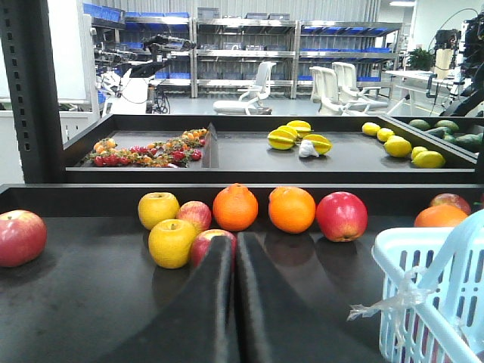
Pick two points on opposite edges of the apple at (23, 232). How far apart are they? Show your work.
Actual span ≈ 8.6 cm
Opposite edges: (23, 210), (23, 263)
Apparent span = 263 − 210 = 53 px
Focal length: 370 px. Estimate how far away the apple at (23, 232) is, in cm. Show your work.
Distance = focal length × actual span / apparent span = 370 × 8.6 / 53 = 60.0 cm
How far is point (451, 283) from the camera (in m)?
0.308
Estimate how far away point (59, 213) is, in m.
0.797
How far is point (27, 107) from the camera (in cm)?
77.3
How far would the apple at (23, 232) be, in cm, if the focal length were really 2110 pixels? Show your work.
Distance = focal length × actual span / apparent span = 2110 × 8.6 / 53 = 342.4 cm
